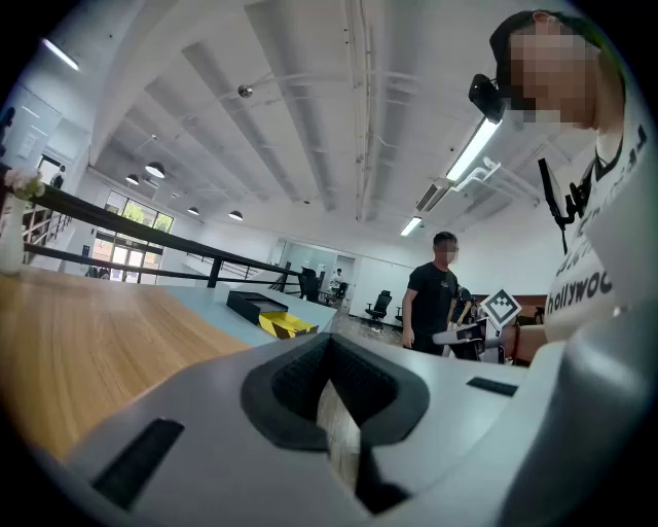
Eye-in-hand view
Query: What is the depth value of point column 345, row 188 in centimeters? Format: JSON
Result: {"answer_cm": 419}
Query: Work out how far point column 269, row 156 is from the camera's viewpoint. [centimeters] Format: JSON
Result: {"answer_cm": 367}
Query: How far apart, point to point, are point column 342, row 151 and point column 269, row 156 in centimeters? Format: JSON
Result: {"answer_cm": 213}
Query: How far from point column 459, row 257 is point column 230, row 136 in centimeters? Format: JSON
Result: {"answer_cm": 649}
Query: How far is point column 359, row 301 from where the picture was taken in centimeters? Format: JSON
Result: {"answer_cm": 511}
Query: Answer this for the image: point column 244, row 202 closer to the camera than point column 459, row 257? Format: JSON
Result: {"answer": false}
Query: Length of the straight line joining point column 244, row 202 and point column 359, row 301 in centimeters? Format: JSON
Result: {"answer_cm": 598}
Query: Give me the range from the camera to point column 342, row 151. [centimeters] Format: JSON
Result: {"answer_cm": 291}
